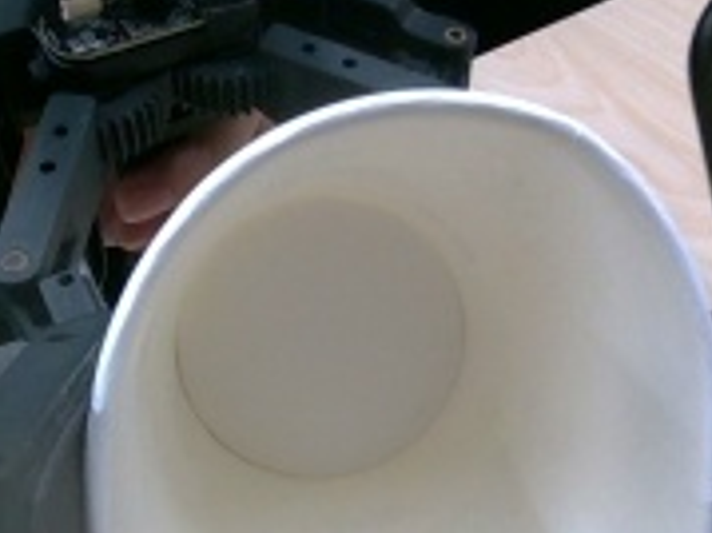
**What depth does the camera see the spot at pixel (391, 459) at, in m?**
Approx. 0.147 m

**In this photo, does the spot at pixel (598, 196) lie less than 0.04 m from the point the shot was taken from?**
No

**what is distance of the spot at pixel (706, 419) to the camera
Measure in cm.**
Approx. 8.0 cm

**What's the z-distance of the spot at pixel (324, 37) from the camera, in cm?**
Approx. 21.0 cm

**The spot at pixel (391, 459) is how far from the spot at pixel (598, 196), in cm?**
Approx. 7.8 cm

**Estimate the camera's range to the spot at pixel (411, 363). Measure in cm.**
Approx. 14.6 cm

